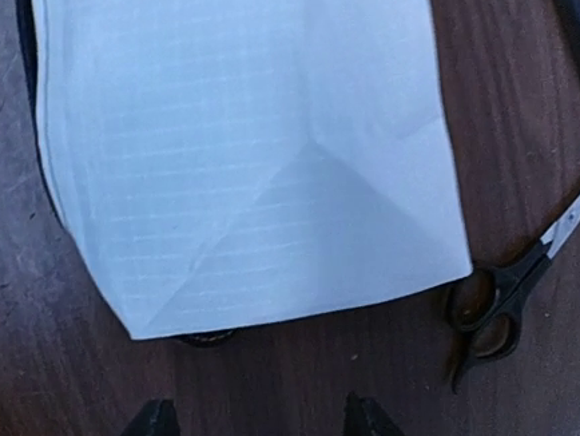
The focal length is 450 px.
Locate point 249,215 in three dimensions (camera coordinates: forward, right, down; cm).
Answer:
(12.3, -1.1, -0.1)

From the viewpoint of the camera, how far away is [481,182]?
0.180 m

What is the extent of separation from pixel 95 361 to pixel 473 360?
155 millimetres

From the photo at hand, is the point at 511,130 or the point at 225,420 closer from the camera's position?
the point at 225,420

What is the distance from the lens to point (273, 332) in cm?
16.1

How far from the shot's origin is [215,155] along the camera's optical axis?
119mm

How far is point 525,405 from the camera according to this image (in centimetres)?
20.8

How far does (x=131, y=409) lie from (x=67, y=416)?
0.025 meters

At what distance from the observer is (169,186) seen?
0.386 feet

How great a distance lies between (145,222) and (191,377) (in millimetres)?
68

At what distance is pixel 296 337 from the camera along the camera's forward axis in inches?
6.46

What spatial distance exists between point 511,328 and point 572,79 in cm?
12.5

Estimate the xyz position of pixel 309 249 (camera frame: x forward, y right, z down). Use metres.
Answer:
(0.128, 0.005, 0.009)

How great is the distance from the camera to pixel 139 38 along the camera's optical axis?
11.0cm

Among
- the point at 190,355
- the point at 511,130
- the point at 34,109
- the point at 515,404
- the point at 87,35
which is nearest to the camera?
the point at 87,35

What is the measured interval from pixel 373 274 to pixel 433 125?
2.01 inches

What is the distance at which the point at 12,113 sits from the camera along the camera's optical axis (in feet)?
0.415

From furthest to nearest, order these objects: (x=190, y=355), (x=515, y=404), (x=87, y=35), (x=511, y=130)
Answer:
(x=515, y=404) → (x=511, y=130) → (x=190, y=355) → (x=87, y=35)

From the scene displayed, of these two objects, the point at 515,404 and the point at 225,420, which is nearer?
the point at 225,420

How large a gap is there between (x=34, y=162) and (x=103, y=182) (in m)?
0.038

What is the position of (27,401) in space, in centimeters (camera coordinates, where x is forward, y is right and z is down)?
(13.9, -9.5, 7.0)

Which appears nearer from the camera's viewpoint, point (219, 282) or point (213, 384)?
point (219, 282)

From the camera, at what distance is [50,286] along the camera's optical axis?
137 mm
